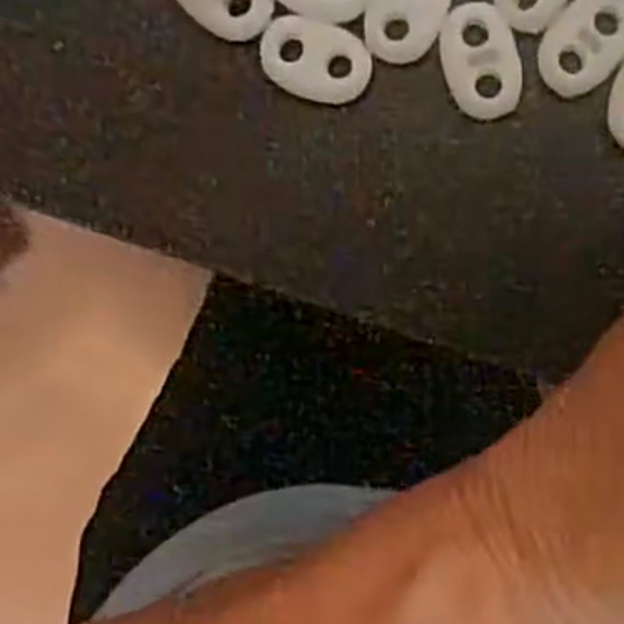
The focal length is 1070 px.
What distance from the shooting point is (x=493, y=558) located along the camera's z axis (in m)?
0.178

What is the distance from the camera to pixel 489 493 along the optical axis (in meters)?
0.183

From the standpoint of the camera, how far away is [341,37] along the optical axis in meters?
0.223

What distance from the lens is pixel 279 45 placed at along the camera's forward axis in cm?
22.4

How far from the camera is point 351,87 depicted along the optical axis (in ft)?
0.733

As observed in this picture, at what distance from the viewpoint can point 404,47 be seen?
0.727ft
